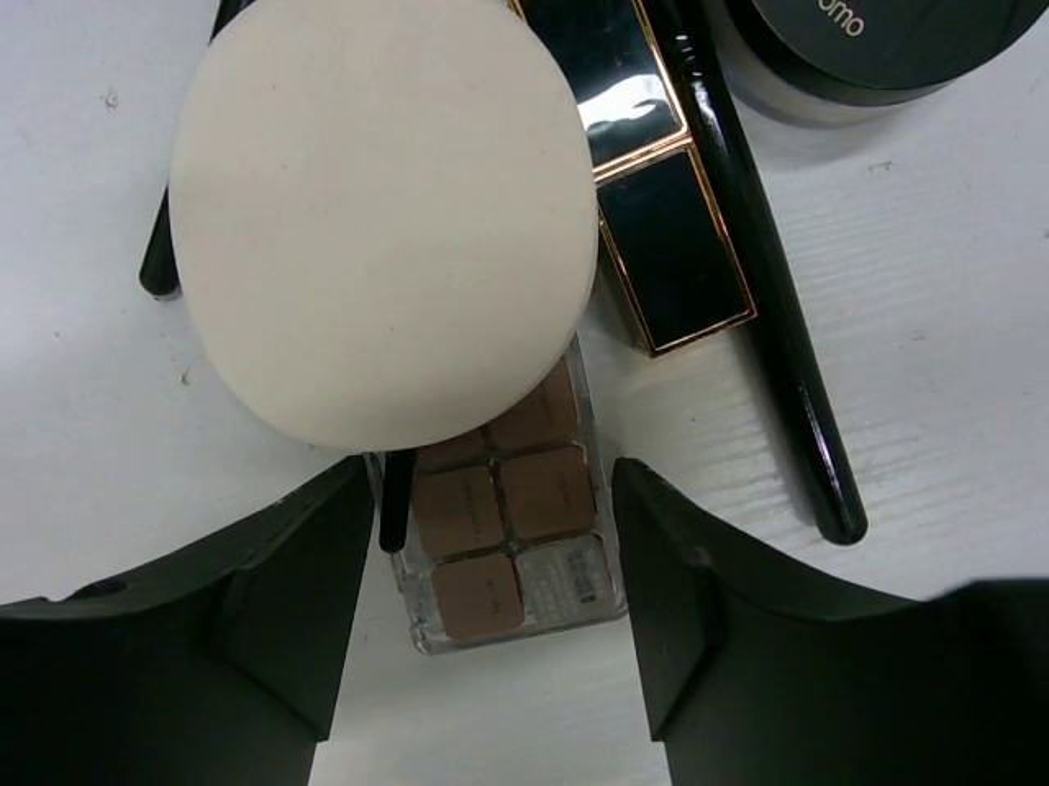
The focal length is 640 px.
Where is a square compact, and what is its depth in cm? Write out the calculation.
Location: (508, 557)
Opposite edges: (409, 519), (604, 479)
Apparent span = sqrt((604 - 409)^2 + (519 - 479)^2) = 199 px
True span ≈ 4.3 cm
Depth = focal length * true span / apparent span = 640 * 4.3 / 199 = 13.8 cm
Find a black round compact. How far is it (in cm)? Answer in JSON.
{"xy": [817, 61], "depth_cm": 11.3}
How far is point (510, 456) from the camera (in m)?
0.136
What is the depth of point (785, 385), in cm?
14.1
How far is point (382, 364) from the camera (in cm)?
10.8
